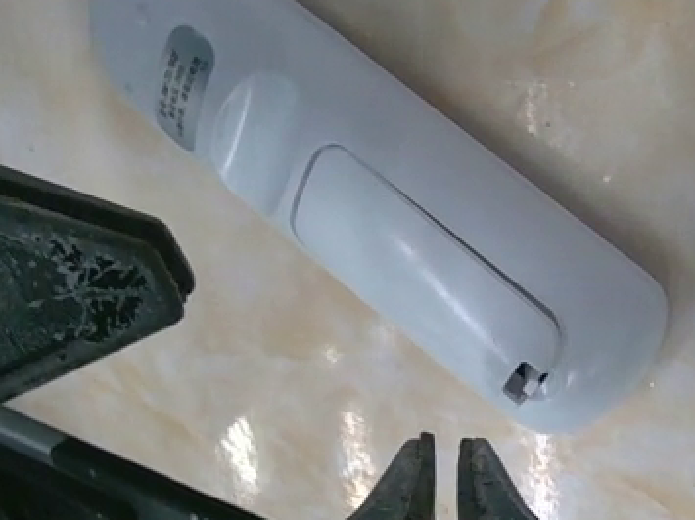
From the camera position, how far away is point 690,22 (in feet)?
0.44

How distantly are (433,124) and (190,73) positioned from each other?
5.2 cm

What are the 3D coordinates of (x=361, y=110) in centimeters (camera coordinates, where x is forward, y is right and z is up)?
(16.5, 0.3, 2.8)

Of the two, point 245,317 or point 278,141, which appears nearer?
point 278,141

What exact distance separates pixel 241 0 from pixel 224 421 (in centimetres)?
14.3

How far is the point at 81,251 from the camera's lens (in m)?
0.12

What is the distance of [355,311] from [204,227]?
50 mm

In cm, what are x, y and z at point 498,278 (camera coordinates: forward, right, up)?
(15.4, 2.8, -0.3)

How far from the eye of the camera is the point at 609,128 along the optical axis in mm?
152

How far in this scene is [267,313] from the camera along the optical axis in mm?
236

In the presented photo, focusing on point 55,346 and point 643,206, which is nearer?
point 55,346

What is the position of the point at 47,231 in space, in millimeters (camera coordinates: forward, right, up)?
(122, -40, 3)

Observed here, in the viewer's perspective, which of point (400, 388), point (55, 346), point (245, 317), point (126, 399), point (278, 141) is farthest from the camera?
point (126, 399)

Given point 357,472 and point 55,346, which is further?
point 357,472

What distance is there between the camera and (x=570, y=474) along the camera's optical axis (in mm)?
193

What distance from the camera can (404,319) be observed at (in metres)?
0.17

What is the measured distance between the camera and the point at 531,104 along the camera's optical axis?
0.16 meters

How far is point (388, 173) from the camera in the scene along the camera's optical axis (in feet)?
0.53

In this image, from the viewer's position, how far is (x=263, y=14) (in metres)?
0.17

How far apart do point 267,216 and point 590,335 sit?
0.07 meters

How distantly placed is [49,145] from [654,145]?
0.18 metres

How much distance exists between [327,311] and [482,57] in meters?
0.08

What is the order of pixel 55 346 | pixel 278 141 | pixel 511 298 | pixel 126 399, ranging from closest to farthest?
pixel 55 346 < pixel 511 298 < pixel 278 141 < pixel 126 399
